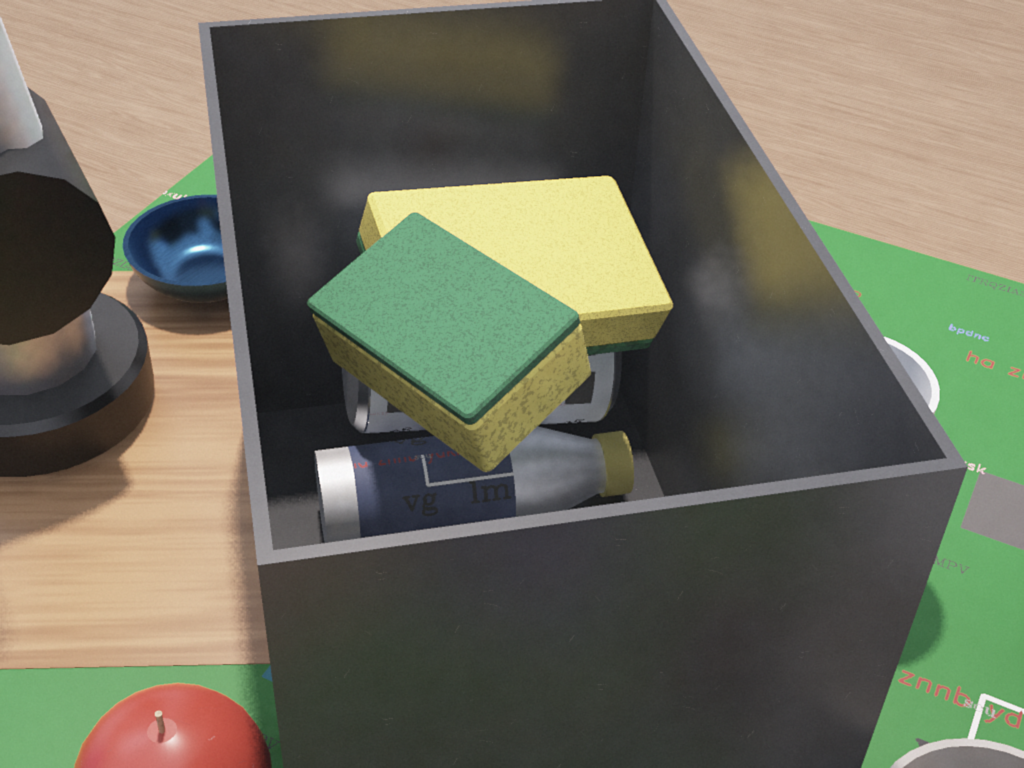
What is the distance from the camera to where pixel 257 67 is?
593 mm

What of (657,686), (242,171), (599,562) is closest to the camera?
(599,562)

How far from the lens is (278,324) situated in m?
0.69

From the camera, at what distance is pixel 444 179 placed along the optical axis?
65.1 cm

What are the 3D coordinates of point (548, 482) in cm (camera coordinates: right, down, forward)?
(1.7, 4.5, 64.0)

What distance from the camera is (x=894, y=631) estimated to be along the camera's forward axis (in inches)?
17.52

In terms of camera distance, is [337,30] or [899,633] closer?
[899,633]

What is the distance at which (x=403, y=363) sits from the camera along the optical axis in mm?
477

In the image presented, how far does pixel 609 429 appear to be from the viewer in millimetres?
721

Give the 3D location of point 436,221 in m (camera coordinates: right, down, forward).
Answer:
(-0.031, -0.066, 0.566)

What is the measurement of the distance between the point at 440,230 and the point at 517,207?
3.08 inches

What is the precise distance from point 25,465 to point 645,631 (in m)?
0.38

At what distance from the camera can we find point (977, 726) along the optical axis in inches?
23.47

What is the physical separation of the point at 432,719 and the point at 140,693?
15.3cm

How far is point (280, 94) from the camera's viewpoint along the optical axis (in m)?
0.60

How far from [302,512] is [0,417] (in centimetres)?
15.0

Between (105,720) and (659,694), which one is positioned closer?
(659,694)
